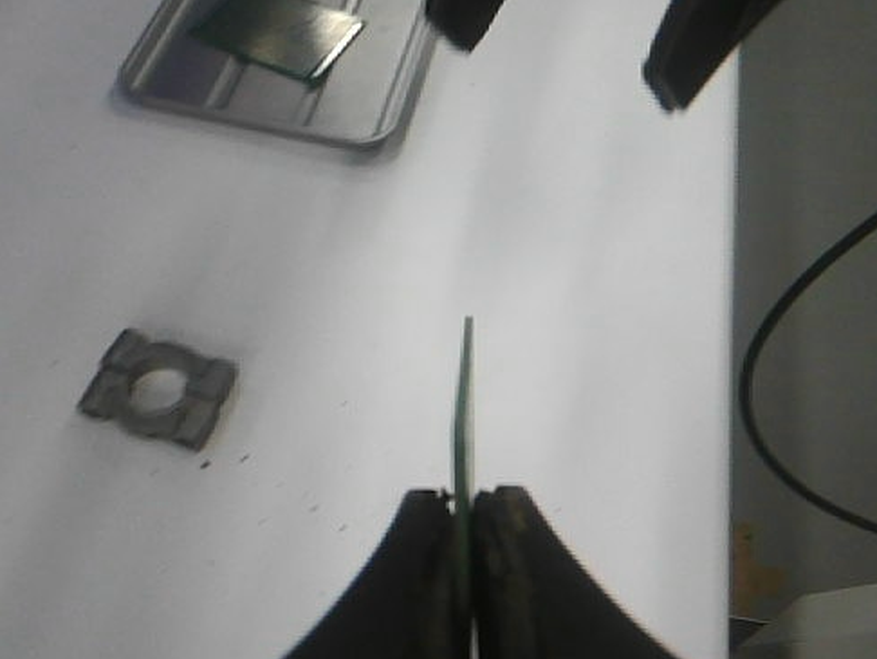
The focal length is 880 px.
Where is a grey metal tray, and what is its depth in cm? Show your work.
Pixel: (177, 74)
Edges: (134, 49), (430, 49)
Size in pixels = 430 - 134 = 296 px
True size ~ 15.9 cm
Depth = focal length * true size / size in pixels = 880 * 15.9 / 296 = 47.3 cm
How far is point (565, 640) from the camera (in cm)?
8.0
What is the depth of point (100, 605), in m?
0.325
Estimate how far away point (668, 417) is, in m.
0.387
